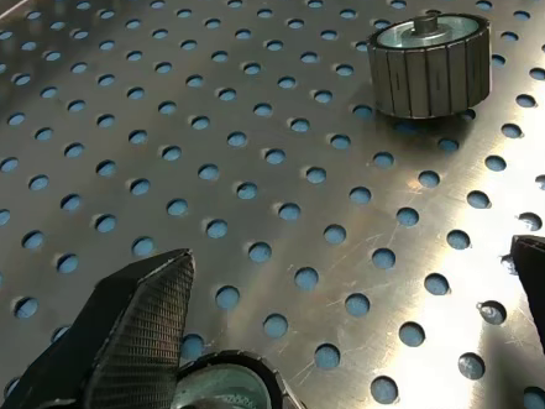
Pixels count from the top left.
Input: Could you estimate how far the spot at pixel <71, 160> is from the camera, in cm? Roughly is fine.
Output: 17 cm
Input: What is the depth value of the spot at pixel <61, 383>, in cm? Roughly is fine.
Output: 6 cm
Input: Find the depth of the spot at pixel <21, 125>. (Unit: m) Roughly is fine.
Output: 0.18 m
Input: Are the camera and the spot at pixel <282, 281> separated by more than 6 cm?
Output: yes
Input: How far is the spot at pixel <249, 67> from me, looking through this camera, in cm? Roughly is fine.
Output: 19 cm
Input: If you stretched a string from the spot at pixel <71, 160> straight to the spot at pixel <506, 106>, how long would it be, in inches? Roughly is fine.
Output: 6 in
